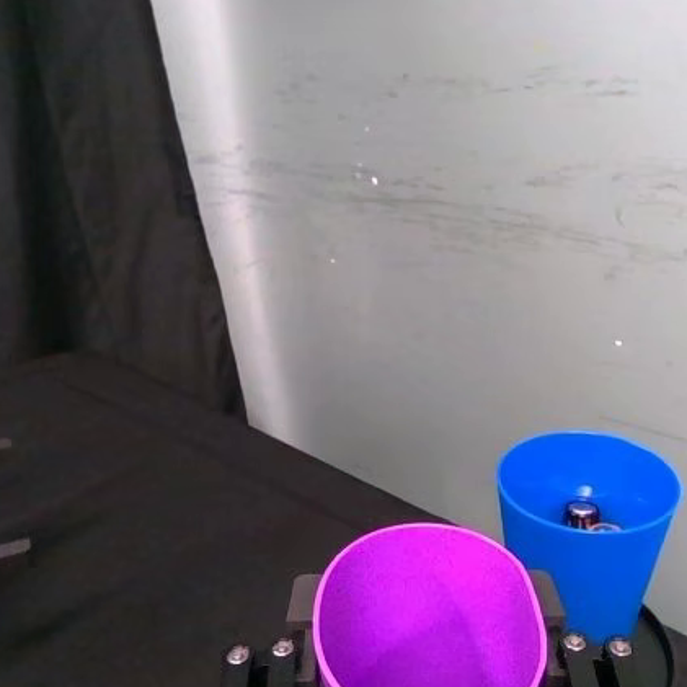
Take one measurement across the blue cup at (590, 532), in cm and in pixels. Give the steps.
Physical span ≈ 5.4 cm
Endpoints: (500, 501), (656, 556)
Span in pixels = √((656 − 500)² + (556 − 501)²) = 165 px
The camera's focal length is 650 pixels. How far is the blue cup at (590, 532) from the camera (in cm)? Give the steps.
Depth = focal length × physical span ÷ span in pixels = 650 × 5.4 ÷ 165 = 21.3 cm
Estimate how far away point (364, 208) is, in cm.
81.2
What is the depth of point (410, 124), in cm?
72.1
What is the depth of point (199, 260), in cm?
92.6
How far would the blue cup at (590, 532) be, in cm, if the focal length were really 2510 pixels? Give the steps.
Depth = focal length × physical span ÷ span in pixels = 2510 × 5.4 ÷ 165 = 82.1 cm
